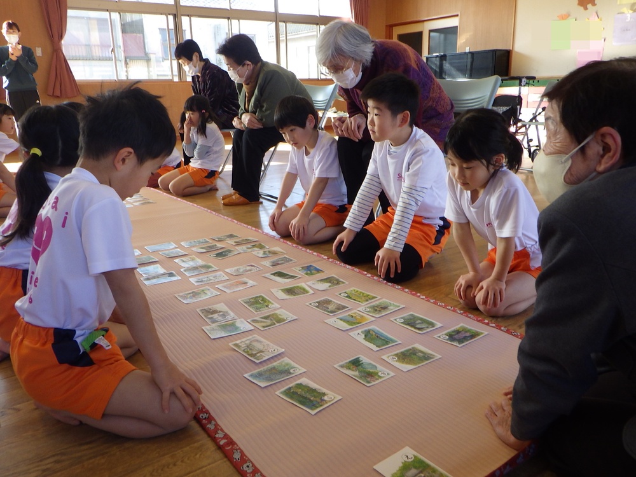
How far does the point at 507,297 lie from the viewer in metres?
1.66

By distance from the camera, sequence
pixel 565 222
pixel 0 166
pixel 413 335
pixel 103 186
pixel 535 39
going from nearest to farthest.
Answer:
pixel 565 222, pixel 103 186, pixel 413 335, pixel 0 166, pixel 535 39

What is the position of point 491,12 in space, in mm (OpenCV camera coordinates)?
(3079, -4017, 8664)

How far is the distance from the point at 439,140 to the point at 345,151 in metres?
0.50

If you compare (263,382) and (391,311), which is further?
(391,311)

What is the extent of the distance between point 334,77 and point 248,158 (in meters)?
1.24

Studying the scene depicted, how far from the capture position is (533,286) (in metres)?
1.72

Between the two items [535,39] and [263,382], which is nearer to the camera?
[263,382]

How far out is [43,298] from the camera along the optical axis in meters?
1.05

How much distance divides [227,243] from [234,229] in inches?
11.5

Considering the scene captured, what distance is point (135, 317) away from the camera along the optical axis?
1050mm

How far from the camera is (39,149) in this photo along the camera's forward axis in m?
1.40

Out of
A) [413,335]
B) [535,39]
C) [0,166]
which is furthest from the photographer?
[535,39]

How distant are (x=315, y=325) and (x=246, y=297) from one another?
36 cm

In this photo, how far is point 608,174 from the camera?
2.61 ft

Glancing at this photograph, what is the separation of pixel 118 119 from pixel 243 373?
2.41 feet

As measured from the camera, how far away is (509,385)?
4.16 feet

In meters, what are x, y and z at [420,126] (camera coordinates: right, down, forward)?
(0.52, -0.57, 2.49)

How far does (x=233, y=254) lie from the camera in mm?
2393

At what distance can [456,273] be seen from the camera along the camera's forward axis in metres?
2.15

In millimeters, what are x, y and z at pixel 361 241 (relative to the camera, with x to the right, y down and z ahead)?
(199, 13, 2225)

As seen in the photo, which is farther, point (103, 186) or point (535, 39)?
point (535, 39)

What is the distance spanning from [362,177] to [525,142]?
4.72 meters
